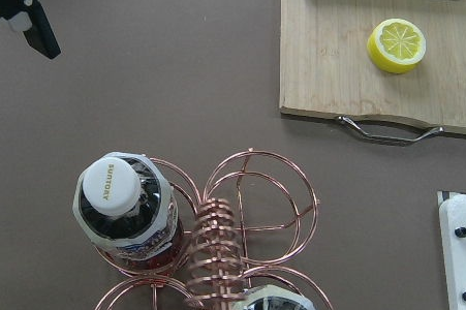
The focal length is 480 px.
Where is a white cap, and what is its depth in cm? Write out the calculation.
Pixel: (112, 185)
Opposite edges: (90, 165), (132, 207)
Size in the image = √((132 − 90)² + (207 − 165)²) = 59 px
Real size ≈ 3.7 cm
Distance = focal length × real size ÷ size in the image = 480 × 3.7 ÷ 59 = 30.1 cm
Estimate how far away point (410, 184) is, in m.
0.50
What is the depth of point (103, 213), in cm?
29.2
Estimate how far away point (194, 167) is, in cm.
49.0
